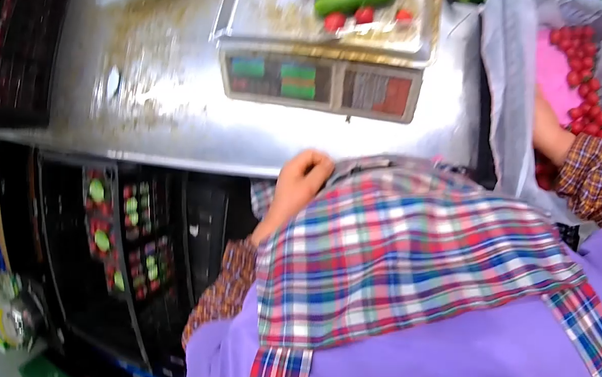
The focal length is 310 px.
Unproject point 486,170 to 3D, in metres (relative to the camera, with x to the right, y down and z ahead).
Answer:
(0.314, -0.025, 0.466)

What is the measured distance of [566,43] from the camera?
361 millimetres

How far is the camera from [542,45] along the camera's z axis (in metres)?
0.387

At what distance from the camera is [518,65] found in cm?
31.3

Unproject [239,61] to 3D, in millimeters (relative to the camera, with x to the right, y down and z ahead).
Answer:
(-104, -193, 458)

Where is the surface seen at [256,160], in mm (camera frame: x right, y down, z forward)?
(-80, -48, 550)

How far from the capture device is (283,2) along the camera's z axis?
407 millimetres

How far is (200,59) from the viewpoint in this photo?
544mm

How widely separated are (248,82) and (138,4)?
14.54 inches

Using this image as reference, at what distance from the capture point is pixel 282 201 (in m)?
0.417

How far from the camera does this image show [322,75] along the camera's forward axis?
447mm

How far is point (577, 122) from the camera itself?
37.8cm

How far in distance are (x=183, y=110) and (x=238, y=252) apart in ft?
1.012

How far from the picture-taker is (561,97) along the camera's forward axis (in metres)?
0.389
